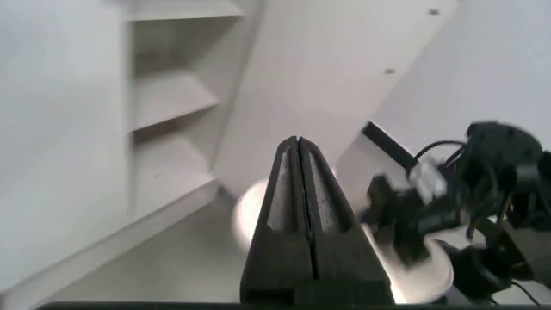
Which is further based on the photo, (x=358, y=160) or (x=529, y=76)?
(x=358, y=160)

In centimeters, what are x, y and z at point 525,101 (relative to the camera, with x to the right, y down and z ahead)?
(74.5, -16.7, 81.4)

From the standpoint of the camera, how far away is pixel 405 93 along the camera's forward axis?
3.283ft

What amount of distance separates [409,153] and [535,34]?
19.57 inches

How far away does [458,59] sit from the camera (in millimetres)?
864

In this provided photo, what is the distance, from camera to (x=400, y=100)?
40.29 inches

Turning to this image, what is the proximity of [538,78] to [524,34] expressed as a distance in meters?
0.130

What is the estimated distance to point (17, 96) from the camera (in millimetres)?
226

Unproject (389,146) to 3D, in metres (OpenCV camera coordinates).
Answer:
(0.470, -0.046, 1.125)

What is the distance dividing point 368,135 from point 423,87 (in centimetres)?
28.1

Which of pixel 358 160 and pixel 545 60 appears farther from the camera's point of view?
pixel 358 160

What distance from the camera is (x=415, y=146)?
1.067 meters

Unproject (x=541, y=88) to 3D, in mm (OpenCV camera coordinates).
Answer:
(764, -198, 784)

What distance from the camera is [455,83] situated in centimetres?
89.4

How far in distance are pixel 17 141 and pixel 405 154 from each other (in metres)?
1.131

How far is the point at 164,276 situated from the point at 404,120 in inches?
37.00

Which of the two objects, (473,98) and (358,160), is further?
(358,160)

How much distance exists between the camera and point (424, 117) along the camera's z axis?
0.998m

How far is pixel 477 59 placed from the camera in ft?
2.739

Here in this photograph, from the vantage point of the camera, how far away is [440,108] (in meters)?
0.953

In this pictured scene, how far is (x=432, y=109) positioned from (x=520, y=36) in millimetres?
294
